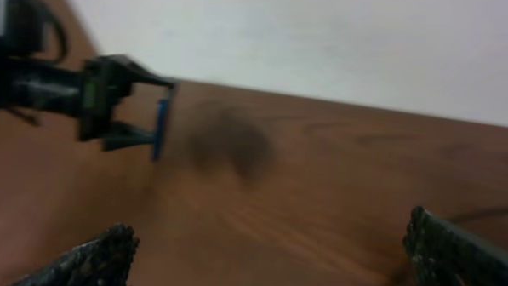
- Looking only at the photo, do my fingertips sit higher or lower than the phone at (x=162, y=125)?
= lower
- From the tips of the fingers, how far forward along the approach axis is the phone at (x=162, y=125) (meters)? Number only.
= 0.212
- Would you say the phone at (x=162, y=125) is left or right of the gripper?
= left
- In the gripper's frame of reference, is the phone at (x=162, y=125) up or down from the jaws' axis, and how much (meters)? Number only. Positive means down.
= 0.041
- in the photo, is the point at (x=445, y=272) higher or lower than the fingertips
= lower
